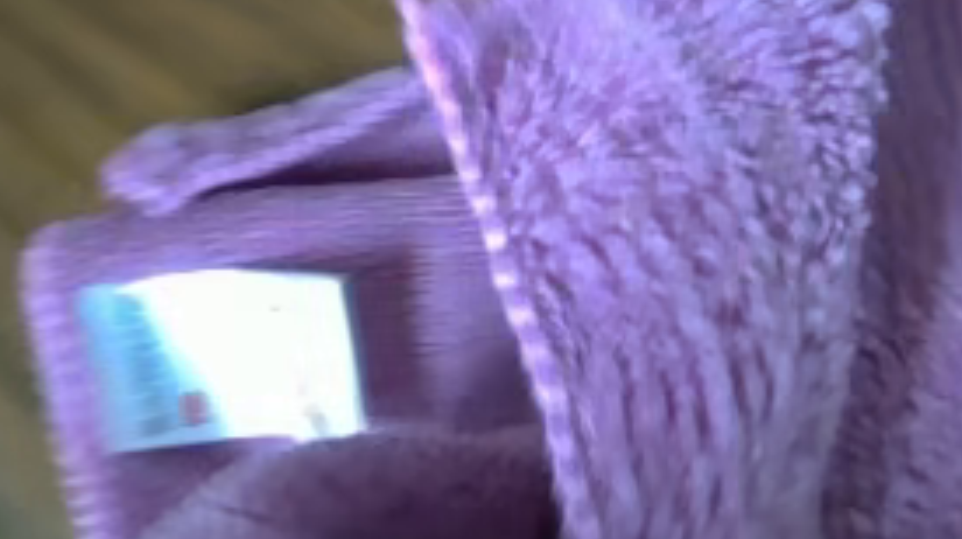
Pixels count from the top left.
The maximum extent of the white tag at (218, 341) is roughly 3.1 cm.
